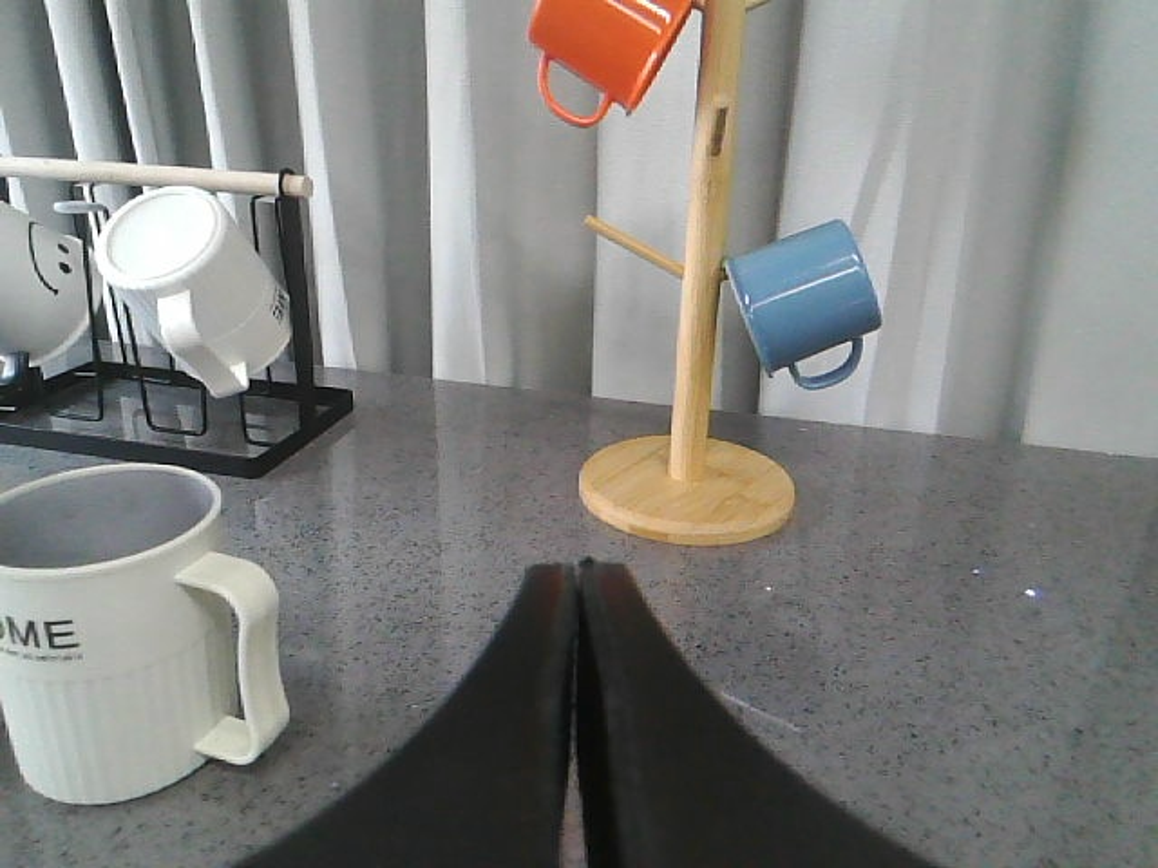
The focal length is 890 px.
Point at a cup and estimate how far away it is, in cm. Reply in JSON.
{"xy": [122, 673], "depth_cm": 30.0}
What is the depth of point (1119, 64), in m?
0.55
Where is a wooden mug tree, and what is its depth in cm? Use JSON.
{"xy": [690, 489], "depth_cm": 53.9}
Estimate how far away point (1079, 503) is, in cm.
55.8
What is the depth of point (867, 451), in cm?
62.5
